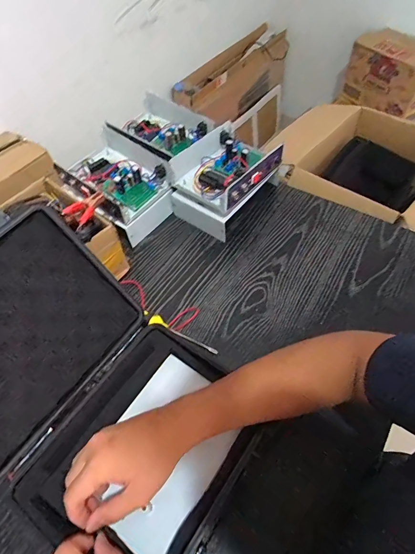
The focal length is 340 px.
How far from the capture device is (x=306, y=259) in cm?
69.3

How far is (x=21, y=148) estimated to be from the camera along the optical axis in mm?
962

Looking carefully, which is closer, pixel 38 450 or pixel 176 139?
pixel 38 450

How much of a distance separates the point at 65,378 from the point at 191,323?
0.23m

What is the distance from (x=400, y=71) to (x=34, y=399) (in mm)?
1878

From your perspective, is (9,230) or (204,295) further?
(204,295)

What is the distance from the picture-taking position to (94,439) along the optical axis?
1.180ft

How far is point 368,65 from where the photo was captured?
62.67 inches

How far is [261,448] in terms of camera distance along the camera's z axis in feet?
1.71

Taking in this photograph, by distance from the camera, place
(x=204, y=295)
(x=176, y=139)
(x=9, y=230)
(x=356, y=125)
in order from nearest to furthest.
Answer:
(x=9, y=230) < (x=204, y=295) < (x=176, y=139) < (x=356, y=125)

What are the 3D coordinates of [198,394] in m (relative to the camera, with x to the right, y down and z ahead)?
(-0.011, 0.136, 0.396)

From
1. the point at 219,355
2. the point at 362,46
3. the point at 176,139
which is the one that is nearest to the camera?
the point at 219,355

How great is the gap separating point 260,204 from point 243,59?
4.212 feet

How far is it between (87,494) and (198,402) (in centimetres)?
14.1

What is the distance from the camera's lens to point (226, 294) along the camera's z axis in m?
0.66

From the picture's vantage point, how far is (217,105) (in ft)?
5.94

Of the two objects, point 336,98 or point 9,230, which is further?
point 336,98

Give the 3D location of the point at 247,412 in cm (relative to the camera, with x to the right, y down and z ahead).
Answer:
(4.7, 15.7, 39.6)

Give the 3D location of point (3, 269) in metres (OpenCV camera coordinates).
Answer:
(-0.257, -0.009, 0.430)

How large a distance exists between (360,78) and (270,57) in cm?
48.3

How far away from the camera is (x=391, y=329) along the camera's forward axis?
609mm

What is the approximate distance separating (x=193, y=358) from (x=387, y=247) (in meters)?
0.47

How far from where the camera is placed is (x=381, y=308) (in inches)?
24.90
